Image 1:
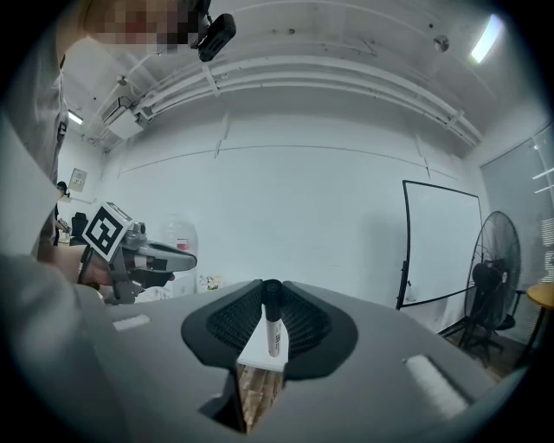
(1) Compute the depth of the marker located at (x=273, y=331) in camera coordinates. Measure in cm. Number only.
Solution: 11.2
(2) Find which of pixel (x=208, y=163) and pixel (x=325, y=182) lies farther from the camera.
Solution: pixel (x=208, y=163)
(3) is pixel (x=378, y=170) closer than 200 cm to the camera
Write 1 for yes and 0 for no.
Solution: 1
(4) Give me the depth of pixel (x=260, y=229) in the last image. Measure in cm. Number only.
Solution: 108.2
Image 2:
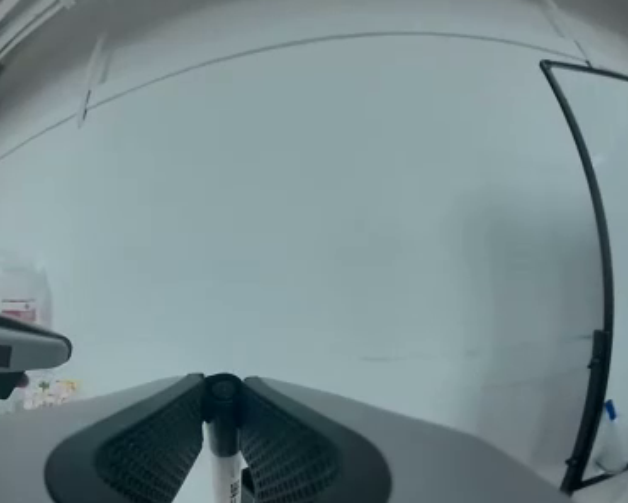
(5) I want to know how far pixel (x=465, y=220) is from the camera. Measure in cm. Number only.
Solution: 71.3
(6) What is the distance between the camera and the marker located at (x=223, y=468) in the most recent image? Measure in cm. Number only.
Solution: 10.0
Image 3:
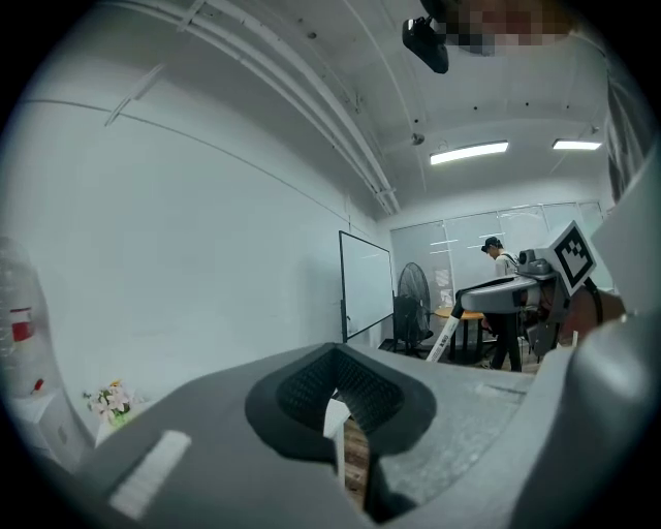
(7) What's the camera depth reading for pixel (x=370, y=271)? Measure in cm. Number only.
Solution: 159.1
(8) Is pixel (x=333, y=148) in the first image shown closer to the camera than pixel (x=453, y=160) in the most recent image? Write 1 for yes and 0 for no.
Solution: 1
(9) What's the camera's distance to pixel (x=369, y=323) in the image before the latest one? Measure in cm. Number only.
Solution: 68.0
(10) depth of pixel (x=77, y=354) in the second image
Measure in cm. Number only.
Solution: 67.1
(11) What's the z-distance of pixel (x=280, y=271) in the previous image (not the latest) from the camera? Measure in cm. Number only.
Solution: 70.8
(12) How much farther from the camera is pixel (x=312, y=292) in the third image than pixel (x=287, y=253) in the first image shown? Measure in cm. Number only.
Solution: 31.9
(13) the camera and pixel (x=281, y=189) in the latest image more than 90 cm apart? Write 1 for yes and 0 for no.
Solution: 1
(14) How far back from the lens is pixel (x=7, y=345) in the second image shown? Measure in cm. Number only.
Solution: 9.9
